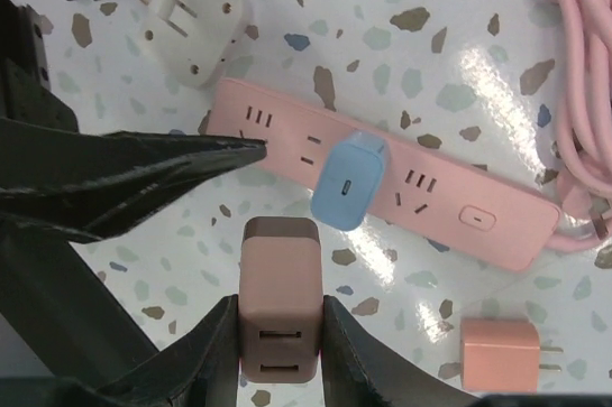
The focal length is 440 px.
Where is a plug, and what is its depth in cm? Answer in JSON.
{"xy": [194, 25], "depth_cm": 25.9}
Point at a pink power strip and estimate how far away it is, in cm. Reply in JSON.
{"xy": [437, 196], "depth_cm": 24.1}
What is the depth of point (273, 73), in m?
0.272
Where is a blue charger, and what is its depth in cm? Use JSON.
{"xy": [355, 168], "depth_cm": 20.6}
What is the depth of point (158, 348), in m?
0.366
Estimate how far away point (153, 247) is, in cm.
33.6
